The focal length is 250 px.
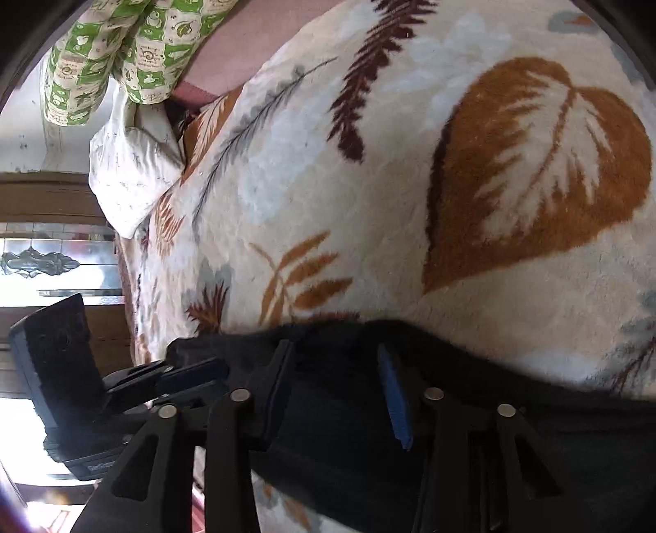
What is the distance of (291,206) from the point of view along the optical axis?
0.172m

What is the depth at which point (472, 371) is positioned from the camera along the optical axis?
97mm

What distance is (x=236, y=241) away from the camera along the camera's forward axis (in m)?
0.216

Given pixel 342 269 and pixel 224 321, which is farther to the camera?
pixel 224 321

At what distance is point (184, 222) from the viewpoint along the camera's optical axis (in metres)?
0.307

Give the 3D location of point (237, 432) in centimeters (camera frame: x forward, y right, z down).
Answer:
(6.0, -2.8, 4.4)

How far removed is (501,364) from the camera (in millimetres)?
92

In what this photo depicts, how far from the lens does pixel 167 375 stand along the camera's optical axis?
0.459 ft

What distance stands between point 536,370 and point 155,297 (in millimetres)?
535

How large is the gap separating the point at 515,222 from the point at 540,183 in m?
0.023

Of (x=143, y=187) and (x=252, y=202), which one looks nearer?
(x=252, y=202)

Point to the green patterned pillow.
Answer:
(115, 49)

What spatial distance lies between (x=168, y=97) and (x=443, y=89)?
0.380 metres

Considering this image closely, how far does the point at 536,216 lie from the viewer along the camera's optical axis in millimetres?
81

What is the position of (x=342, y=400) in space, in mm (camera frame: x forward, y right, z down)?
(133, 5, 68)

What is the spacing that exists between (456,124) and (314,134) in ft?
0.329

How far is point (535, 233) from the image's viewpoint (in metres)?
0.083

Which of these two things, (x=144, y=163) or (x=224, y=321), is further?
(x=144, y=163)
